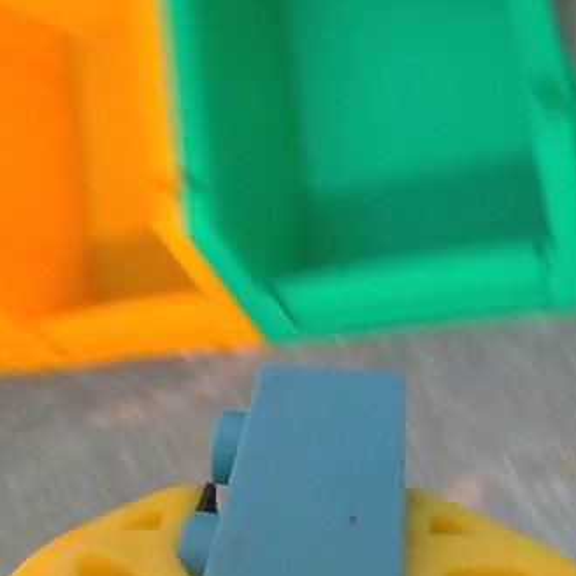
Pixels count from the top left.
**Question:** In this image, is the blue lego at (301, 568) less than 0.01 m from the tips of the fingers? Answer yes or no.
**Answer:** no

